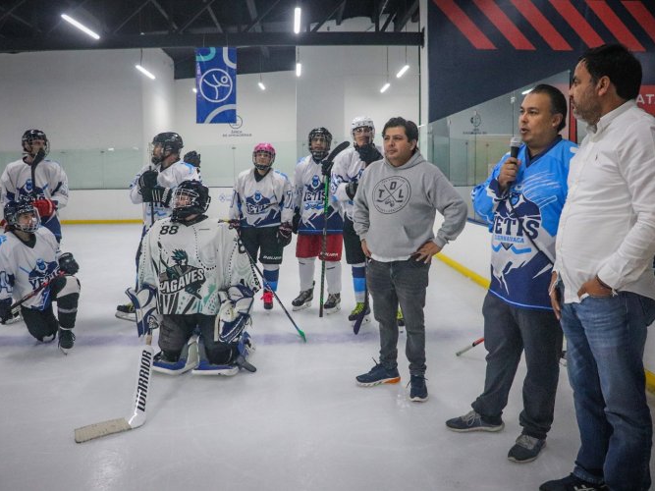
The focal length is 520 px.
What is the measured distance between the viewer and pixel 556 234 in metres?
1.76

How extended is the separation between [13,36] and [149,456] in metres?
13.3

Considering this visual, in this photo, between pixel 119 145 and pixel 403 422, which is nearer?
pixel 403 422

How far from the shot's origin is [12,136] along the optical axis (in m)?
12.2

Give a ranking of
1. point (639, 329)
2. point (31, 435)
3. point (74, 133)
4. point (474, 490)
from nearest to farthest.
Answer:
point (639, 329) → point (474, 490) → point (31, 435) → point (74, 133)

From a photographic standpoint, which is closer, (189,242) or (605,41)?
(189,242)

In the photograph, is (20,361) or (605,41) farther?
(605,41)

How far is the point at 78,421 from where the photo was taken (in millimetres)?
2291

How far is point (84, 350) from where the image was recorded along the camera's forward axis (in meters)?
3.27

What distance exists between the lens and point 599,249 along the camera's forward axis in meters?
1.42

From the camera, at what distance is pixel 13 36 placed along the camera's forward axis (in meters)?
12.1

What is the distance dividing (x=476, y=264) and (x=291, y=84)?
10.8 m

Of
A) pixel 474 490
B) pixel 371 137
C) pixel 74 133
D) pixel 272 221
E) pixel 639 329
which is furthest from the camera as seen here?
pixel 74 133

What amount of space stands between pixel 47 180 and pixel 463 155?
488 cm

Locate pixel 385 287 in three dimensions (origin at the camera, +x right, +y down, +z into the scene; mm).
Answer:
(277, 200, 2519)

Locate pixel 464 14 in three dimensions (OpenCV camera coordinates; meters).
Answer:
(1.94, -3.27, 7.44)

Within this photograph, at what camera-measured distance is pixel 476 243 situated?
5545 mm

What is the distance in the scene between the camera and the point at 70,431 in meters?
2.20

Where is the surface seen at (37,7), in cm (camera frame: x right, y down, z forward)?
(-560, -460, 1003)

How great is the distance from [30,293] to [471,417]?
8.66 feet

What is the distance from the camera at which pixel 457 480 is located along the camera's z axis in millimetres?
1838

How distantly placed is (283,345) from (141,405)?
121cm

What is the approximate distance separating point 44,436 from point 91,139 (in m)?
11.8
